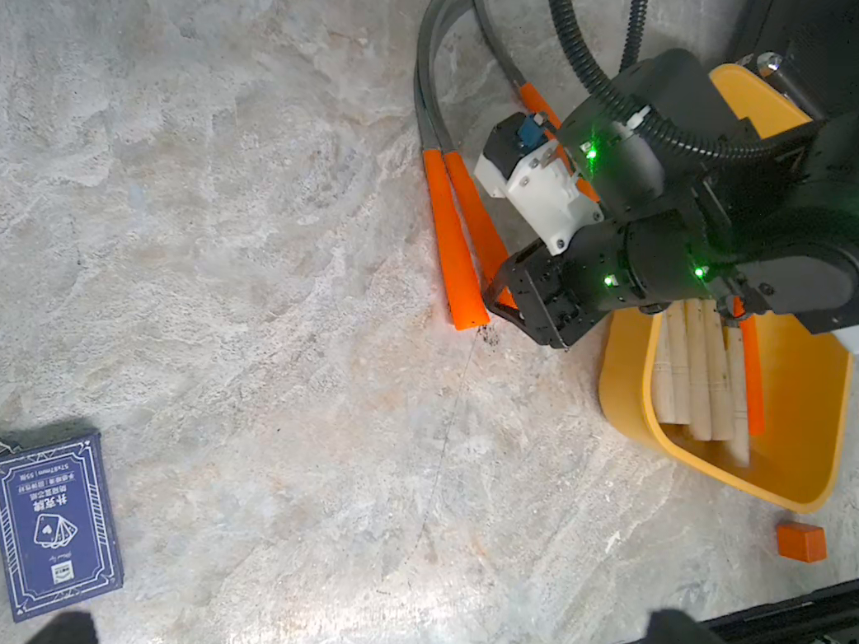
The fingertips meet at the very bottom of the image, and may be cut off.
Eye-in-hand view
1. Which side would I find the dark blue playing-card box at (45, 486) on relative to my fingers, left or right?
left
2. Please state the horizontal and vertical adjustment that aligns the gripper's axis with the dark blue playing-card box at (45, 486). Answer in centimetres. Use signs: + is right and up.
(-19.3, -14.8)
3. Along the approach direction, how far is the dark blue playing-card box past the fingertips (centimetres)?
19.2
